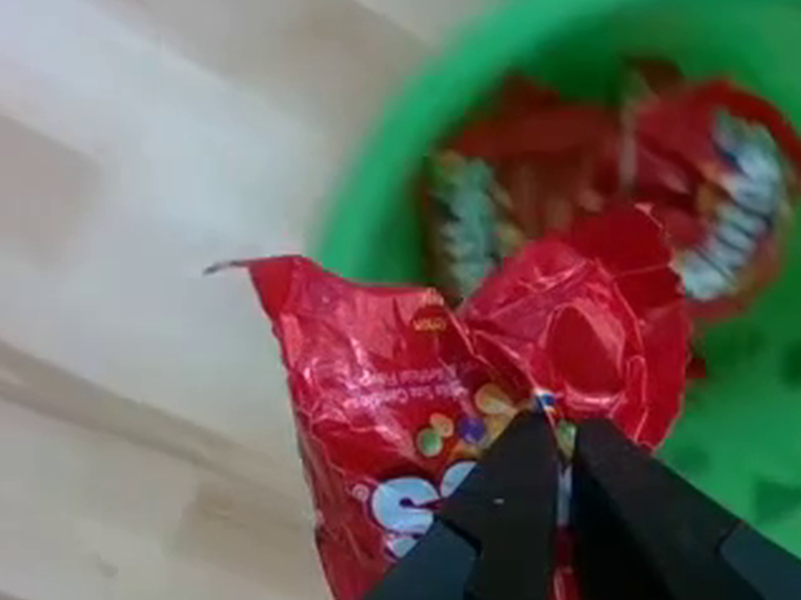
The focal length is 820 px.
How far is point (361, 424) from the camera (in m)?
0.108
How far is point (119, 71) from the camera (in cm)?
26.4
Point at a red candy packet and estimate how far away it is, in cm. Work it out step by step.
Location: (416, 374)
Edge pixels: (297, 434), (686, 336)
Apparent span = √((686 − 297)² + (434 − 336)²) = 401 px
Actual span ≈ 5.6 cm
Distance from the camera = focal length × actual span ÷ apparent span = 820 × 5.6 ÷ 401 = 11.5 cm
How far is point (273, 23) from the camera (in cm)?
26.5
